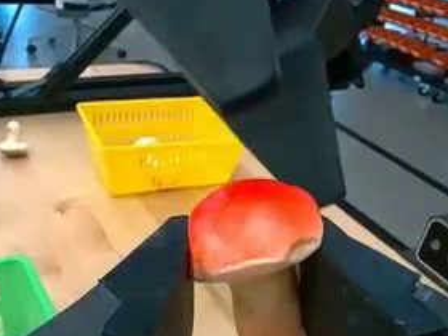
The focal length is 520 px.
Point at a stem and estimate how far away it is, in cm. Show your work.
Position in the image: (261, 285)
Edges: (236, 326), (299, 316)
Span in the image = √((299 − 236)² + (326 − 316)²) = 64 px
True span ≈ 1.2 cm
Depth = focal length × true span / span in the image = 520 × 1.2 / 64 = 9.8 cm
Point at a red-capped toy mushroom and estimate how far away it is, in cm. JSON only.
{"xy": [256, 226], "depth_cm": 8.7}
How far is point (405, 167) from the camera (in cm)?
251.1
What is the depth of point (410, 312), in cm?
6.5
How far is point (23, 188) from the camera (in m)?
0.49
